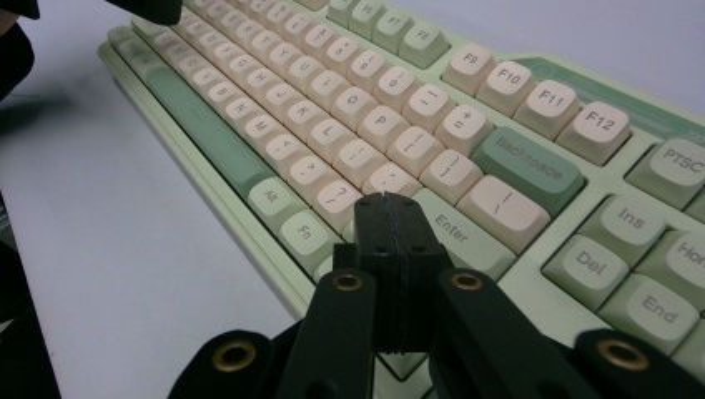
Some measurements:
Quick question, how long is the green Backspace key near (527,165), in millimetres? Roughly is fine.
36

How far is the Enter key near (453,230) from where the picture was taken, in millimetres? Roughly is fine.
125

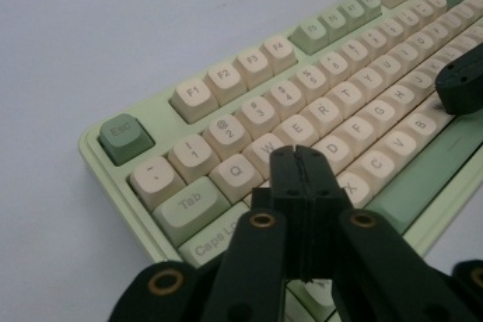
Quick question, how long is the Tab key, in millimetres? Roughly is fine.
26

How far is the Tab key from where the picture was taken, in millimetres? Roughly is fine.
122

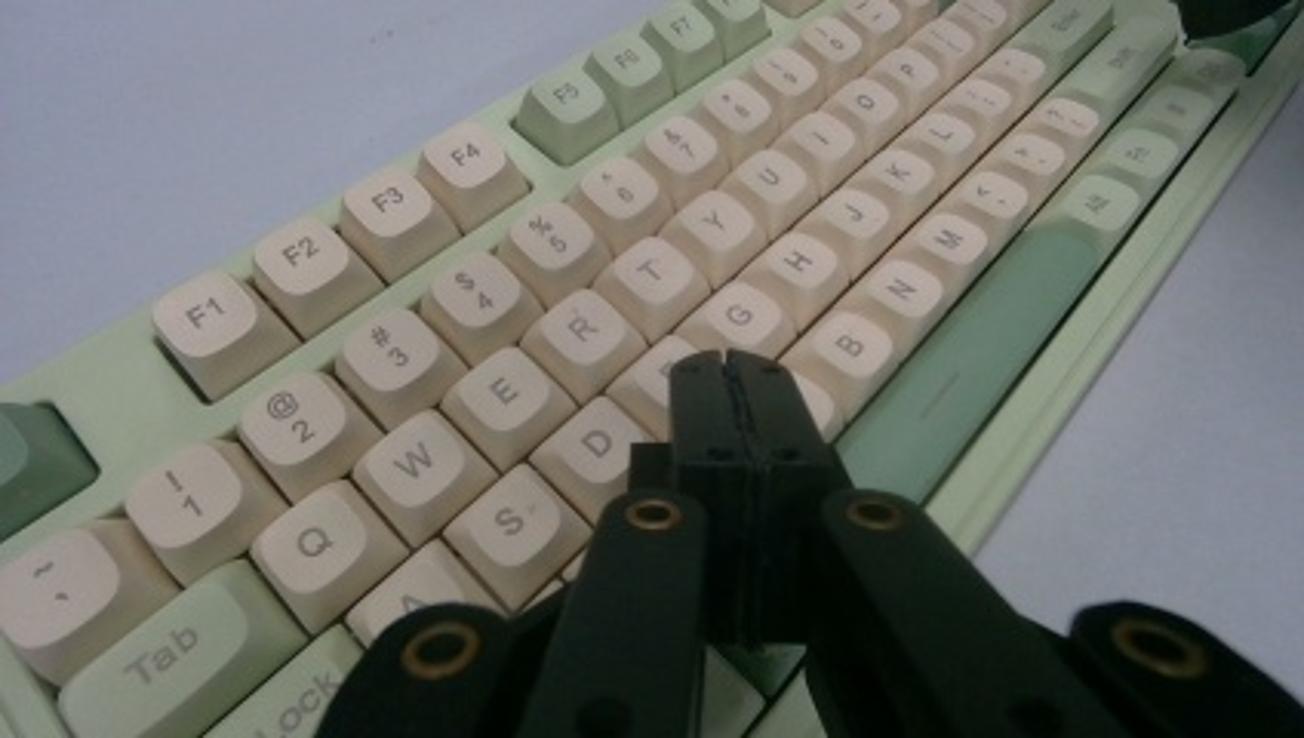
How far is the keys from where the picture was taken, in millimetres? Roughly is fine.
125

